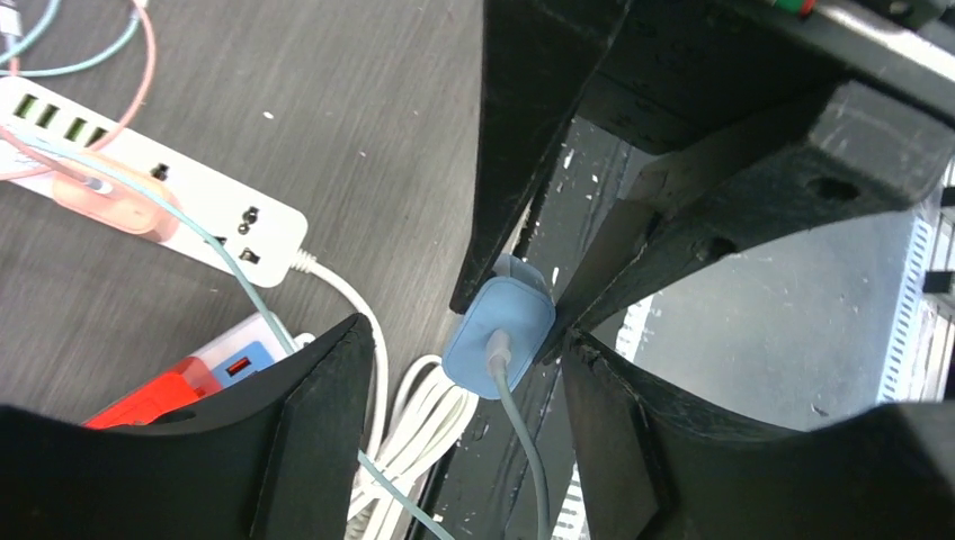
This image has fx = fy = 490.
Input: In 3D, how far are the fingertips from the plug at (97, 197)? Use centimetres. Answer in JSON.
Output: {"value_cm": 18.4}
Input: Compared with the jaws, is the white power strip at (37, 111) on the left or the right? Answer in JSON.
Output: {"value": "left"}
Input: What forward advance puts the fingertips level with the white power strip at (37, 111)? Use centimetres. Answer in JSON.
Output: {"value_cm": 13.3}
